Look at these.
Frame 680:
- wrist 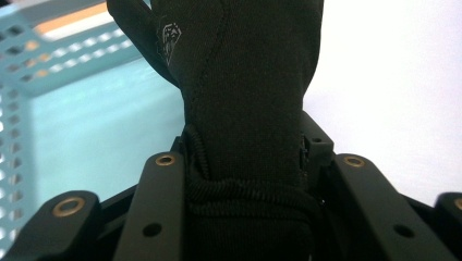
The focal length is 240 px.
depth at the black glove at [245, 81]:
8.1cm
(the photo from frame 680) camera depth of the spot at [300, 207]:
7.0cm
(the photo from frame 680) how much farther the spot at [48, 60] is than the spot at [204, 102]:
14.8cm
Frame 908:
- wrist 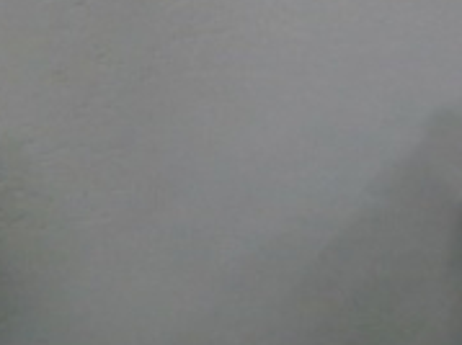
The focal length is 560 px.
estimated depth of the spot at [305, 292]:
9.6cm
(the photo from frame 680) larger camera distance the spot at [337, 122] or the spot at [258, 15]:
The spot at [337, 122]
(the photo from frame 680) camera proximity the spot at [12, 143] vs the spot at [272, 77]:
The spot at [272, 77]
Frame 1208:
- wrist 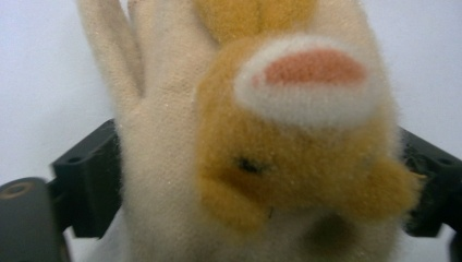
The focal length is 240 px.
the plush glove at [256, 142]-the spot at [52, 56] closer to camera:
The plush glove at [256, 142]
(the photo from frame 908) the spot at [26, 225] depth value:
9.5cm
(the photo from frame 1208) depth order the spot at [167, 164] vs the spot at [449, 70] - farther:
The spot at [449, 70]
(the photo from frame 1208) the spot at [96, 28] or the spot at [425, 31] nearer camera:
The spot at [96, 28]
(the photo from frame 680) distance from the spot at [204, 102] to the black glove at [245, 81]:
1.6cm
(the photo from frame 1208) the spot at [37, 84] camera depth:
10.8cm
